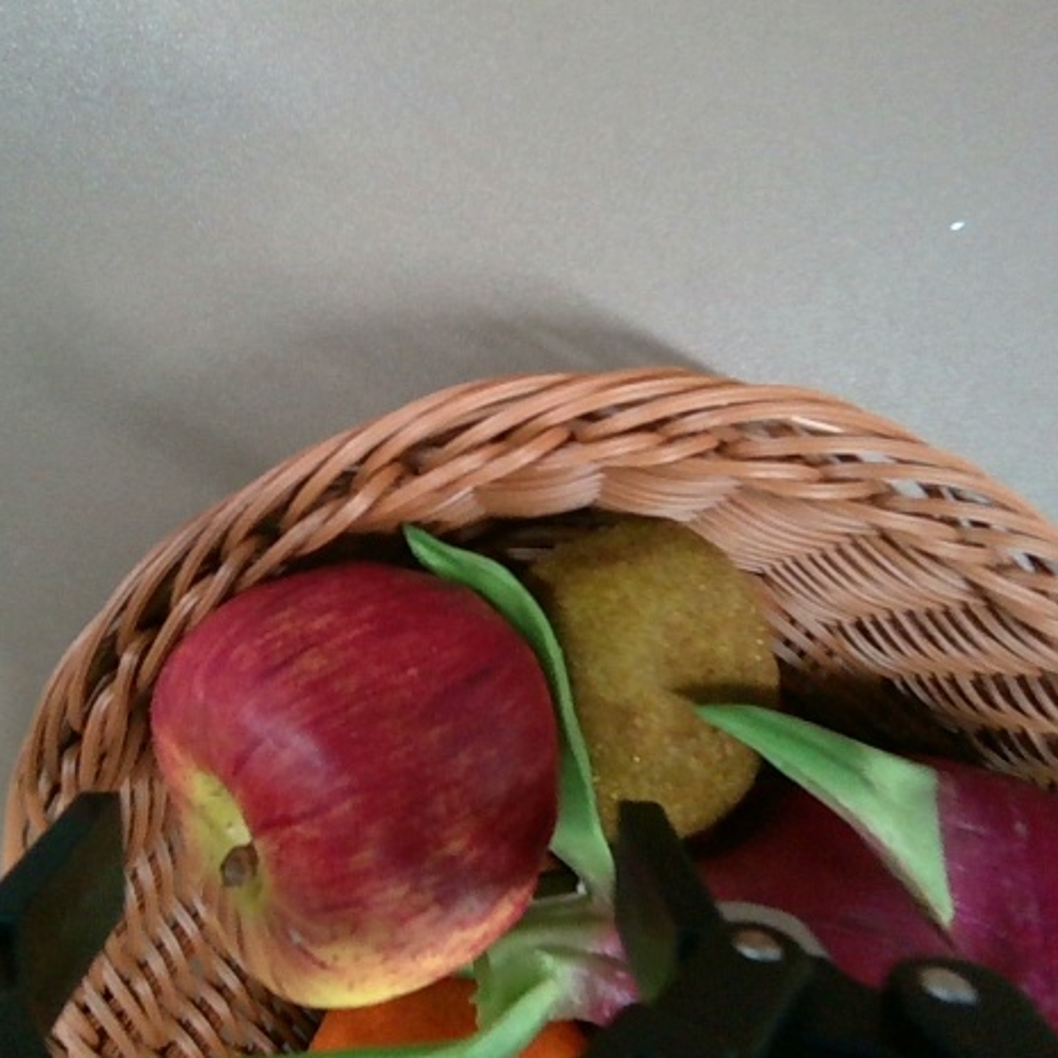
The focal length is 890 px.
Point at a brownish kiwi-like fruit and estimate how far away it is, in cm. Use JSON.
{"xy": [658, 638], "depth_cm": 17.0}
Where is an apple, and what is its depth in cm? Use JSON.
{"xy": [362, 799], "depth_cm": 12.9}
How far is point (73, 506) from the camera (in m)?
0.220
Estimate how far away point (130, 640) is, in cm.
15.9
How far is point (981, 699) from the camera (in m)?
0.194
